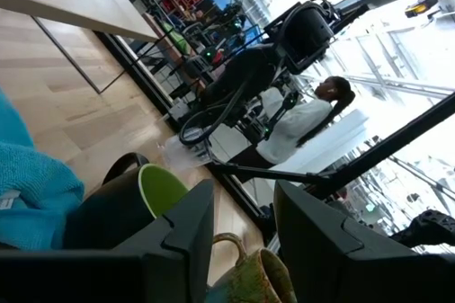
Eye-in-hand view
Closer to the TCP: the cloth at (7, 191) or the mug at (257, 281)? the cloth
